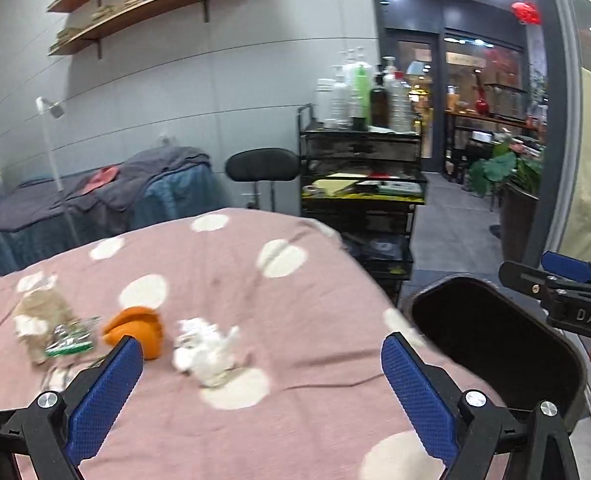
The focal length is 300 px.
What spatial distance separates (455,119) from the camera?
3.512 meters

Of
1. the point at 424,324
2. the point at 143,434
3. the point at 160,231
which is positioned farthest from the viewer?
the point at 160,231

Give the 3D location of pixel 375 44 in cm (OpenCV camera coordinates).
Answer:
(34.7, -80.0, 101.7)

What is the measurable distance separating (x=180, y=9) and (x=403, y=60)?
3.562 m

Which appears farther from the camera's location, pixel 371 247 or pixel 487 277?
pixel 487 277

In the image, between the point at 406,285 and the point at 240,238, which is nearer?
the point at 240,238

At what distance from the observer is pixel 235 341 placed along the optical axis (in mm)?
288

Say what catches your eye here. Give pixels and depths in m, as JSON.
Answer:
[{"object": "pink polka-dot bed", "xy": [243, 438], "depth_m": 0.182}, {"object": "green-and-silver wrapper", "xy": [69, 340], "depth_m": 0.243}, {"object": "brownish crumpled bag", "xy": [42, 311], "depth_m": 0.262}, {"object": "black cart", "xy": [360, 179], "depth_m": 0.708}, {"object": "orange peel", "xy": [137, 328], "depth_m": 0.270}, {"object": "stool", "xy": [262, 164], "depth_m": 1.145}]

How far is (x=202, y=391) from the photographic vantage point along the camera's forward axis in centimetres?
25.6

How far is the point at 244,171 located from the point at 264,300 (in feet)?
2.971

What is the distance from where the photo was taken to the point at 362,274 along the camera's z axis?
379mm

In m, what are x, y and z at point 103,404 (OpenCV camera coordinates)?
(-0.057, 0.050, 0.067)

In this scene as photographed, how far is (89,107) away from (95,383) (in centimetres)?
186.0

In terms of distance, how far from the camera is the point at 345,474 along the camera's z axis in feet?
0.469

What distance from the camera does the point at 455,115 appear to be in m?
3.449

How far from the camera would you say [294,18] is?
101.6 centimetres

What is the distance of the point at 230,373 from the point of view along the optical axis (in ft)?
0.939

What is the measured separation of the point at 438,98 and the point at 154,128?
385.5 centimetres
